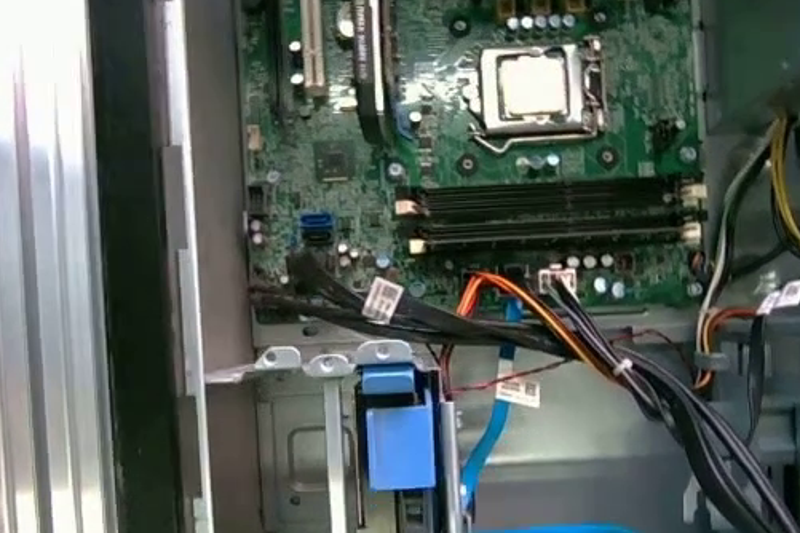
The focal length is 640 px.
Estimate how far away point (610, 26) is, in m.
0.34
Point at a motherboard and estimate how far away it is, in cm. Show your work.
Position in the image: (460, 115)
Endpoints: (245, 133), (700, 133)
Apparent size = 700 - 245 = 455 px
Physical size ≈ 24.3 cm
Distance from the camera = focal length · physical size / apparent size = 640 · 24.3 / 455 = 34.2 cm
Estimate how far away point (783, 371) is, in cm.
26.8
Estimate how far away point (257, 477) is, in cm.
34.9
